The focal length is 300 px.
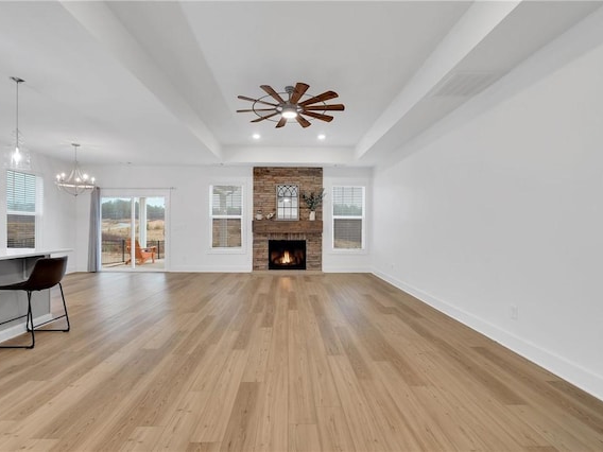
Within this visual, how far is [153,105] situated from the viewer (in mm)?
3795

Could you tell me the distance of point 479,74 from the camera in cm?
310

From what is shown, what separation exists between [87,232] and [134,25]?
21.6ft

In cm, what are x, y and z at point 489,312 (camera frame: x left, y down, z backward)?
(-202, 93, -334)

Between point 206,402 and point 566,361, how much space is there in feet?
8.98

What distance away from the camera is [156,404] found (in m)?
1.96

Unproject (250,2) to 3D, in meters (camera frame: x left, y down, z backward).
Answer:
(0.44, -1.91, -2.56)

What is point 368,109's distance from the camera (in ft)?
16.3

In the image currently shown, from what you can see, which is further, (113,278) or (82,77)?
(113,278)

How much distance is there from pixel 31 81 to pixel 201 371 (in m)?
3.44

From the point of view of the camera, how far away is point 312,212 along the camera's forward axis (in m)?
7.81

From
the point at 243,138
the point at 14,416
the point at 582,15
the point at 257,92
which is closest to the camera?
the point at 14,416

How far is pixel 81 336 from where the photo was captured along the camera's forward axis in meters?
3.14

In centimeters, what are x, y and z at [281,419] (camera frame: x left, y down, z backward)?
(12, 119, -185)

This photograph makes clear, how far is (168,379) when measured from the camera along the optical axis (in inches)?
90.3

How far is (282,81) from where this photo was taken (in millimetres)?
3936

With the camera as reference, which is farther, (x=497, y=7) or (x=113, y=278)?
(x=113, y=278)

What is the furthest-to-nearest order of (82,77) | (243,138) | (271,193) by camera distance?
(271,193)
(243,138)
(82,77)

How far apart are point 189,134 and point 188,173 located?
297cm

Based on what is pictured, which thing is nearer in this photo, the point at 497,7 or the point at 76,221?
the point at 497,7

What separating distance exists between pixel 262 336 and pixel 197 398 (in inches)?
47.4

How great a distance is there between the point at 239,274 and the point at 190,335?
14.2 feet

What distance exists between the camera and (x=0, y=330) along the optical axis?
9.70 feet
